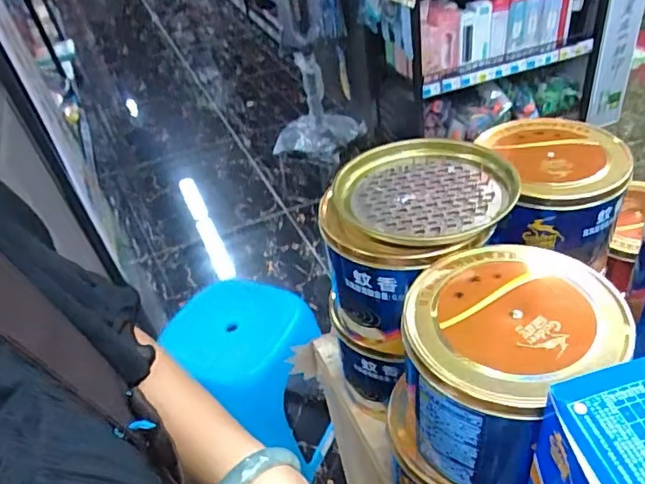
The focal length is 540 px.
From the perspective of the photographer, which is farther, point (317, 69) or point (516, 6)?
point (317, 69)

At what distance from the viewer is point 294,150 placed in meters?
2.757

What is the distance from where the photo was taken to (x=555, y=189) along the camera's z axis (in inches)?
16.46

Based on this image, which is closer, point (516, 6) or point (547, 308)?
point (547, 308)

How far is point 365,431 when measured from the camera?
0.510 meters

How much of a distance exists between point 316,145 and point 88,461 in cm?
248.5

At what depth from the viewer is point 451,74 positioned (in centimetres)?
206.2

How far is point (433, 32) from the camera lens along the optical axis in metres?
2.032

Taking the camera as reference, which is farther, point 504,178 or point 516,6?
point 516,6

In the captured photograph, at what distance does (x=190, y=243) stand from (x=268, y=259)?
0.315m

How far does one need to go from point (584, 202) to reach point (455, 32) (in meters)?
1.687

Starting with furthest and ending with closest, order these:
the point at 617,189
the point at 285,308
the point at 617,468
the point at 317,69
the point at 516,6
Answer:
the point at 317,69 → the point at 516,6 → the point at 285,308 → the point at 617,189 → the point at 617,468

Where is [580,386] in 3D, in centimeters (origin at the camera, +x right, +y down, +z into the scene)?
(12.5, 7.0, 24.3)

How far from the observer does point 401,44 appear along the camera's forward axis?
2202 millimetres

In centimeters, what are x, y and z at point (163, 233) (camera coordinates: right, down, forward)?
(-67.3, -2.9, 244.4)

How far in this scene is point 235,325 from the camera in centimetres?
122.9

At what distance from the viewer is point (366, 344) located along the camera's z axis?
44.8cm

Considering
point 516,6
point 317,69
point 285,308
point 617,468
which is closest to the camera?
point 617,468

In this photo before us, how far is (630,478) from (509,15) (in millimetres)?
1963

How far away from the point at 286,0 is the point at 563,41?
1.234 metres

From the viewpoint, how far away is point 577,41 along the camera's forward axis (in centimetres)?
201.6

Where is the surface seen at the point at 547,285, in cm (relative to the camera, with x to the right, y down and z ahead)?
(14.2, 2.7, 32.3)

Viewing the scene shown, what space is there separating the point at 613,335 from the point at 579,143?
9.15 inches
